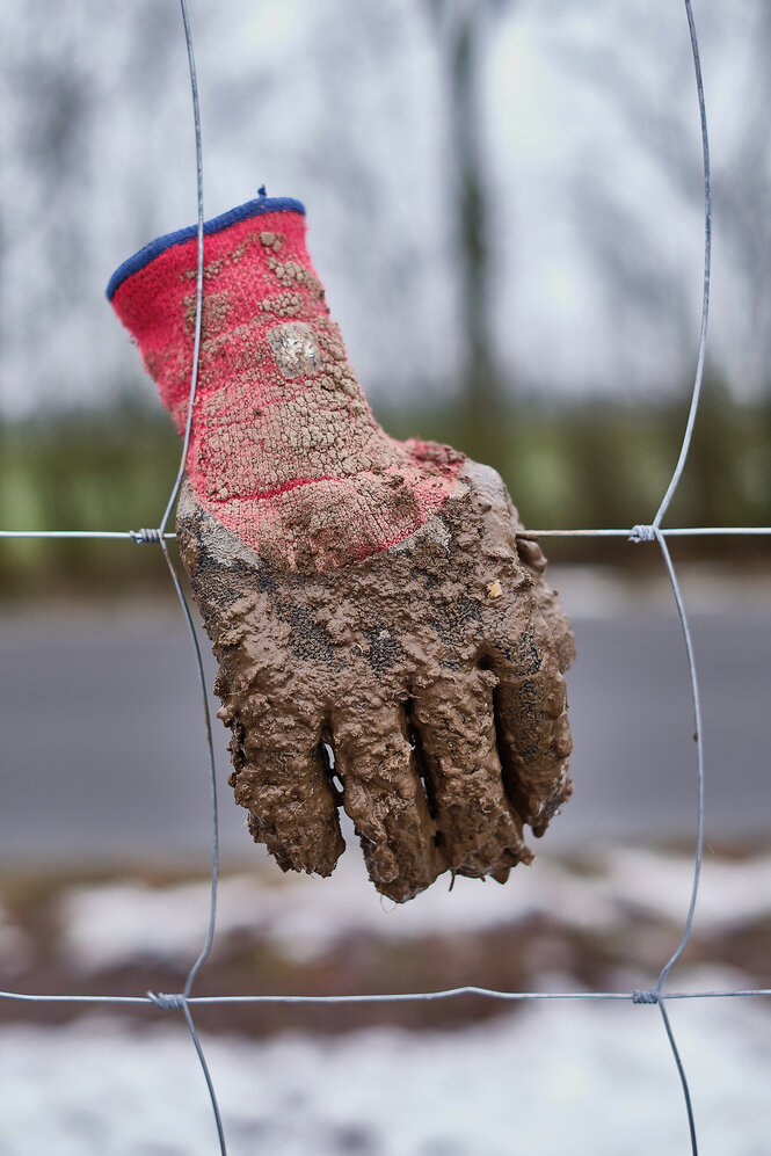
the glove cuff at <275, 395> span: 12.2 centimeters
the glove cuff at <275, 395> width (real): 6.1 centimeters
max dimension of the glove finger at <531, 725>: 7.0 centimeters
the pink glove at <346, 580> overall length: 22.1 centimeters
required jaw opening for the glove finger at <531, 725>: 2.2 centimeters
